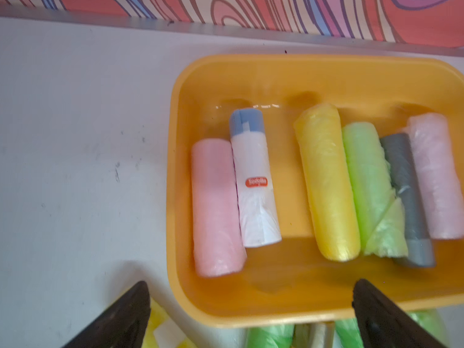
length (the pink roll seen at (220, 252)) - 13.3 centimetres
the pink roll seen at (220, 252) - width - 4.8 centimetres
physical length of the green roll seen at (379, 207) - 14.2 centimetres
